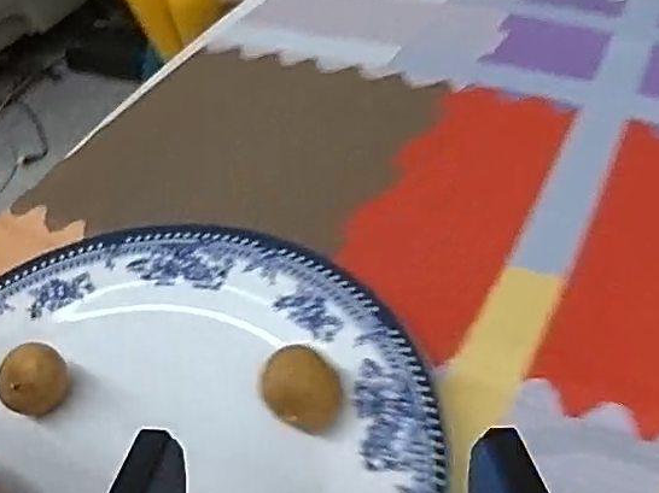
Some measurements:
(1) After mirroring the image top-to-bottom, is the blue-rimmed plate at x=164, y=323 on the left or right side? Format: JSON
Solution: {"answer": "left"}
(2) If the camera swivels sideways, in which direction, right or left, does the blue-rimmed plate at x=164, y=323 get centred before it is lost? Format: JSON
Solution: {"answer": "left"}
